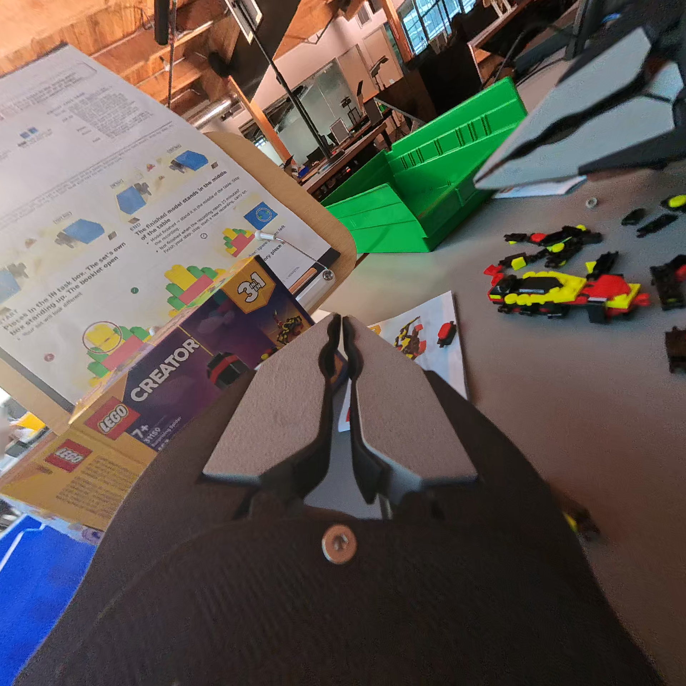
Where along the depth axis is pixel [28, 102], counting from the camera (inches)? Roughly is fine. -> About 13 in.
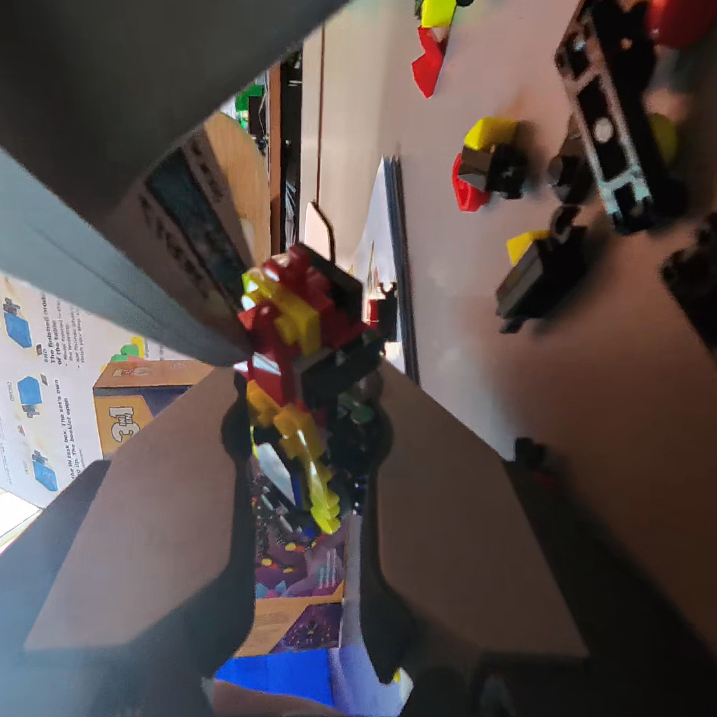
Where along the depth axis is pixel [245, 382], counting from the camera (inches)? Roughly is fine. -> About 4 in.
